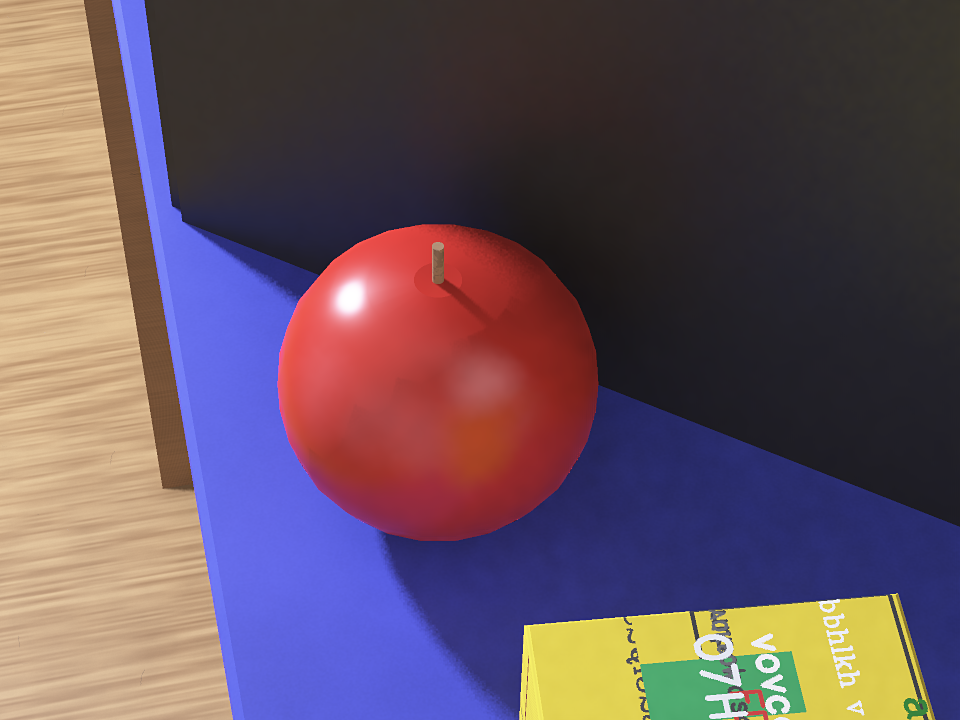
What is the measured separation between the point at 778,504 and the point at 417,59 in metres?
0.13

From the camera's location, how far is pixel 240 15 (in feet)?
1.58

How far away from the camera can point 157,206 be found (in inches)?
21.71

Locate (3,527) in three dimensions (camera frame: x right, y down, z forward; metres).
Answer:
(-0.315, 0.111, 1.385)

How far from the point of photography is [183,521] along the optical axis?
4.562 ft

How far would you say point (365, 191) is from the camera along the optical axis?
1.654 ft

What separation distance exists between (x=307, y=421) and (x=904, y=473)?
139 mm

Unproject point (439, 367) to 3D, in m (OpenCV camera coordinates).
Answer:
(-0.008, 0.002, 0.435)

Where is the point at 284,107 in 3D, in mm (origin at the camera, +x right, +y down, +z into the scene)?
(-46, -60, 497)

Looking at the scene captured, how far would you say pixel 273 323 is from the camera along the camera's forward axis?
0.53 meters

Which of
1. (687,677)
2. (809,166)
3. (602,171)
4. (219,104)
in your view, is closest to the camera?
(687,677)

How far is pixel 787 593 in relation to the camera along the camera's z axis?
47.2cm

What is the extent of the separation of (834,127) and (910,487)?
0.10 meters

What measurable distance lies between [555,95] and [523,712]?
0.461ft

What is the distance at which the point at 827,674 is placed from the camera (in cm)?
36.1

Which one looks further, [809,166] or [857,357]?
[857,357]

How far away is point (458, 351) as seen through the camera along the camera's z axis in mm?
436

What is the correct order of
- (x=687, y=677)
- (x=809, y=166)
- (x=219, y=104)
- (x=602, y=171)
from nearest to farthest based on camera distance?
1. (x=687, y=677)
2. (x=809, y=166)
3. (x=602, y=171)
4. (x=219, y=104)

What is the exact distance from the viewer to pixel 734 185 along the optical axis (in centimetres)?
44.5

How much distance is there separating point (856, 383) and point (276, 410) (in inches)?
5.45
